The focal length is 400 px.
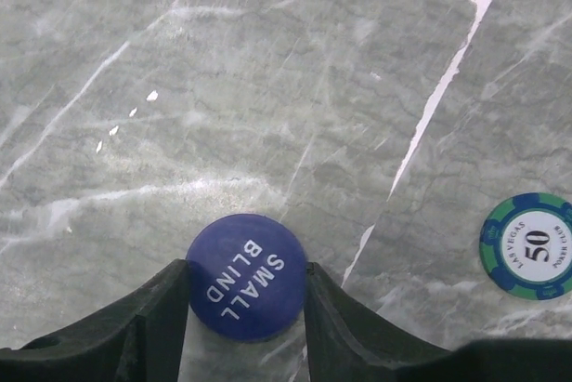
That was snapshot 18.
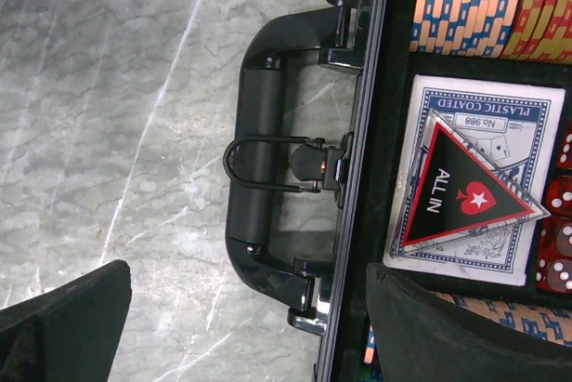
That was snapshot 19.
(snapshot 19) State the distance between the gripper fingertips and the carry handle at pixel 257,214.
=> 64 mm
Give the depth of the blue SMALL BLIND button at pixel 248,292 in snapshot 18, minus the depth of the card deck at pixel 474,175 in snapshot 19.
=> -30 mm
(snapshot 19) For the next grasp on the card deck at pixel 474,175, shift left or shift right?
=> right
